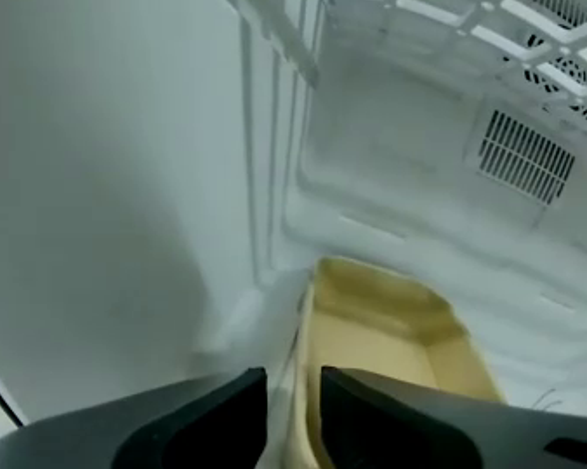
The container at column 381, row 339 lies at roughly 176mm from the camera.
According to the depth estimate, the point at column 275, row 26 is 85mm from the camera.
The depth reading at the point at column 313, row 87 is 178mm.
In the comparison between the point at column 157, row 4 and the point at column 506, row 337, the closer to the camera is the point at column 157, row 4.
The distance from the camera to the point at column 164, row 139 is 60mm.
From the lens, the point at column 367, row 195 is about 213mm away.
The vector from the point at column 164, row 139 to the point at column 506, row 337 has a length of 336mm.
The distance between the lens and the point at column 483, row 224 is 199mm.
